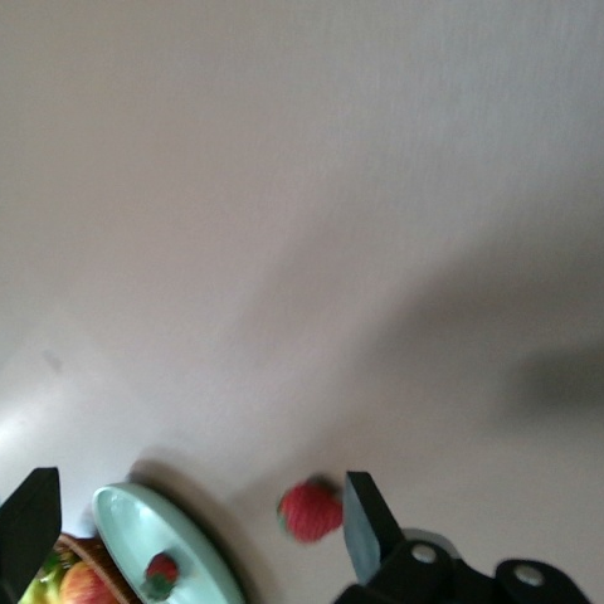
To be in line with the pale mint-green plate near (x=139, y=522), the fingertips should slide 9 cm left.
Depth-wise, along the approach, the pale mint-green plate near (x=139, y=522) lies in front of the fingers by 31 cm.
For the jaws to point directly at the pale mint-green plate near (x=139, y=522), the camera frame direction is down.
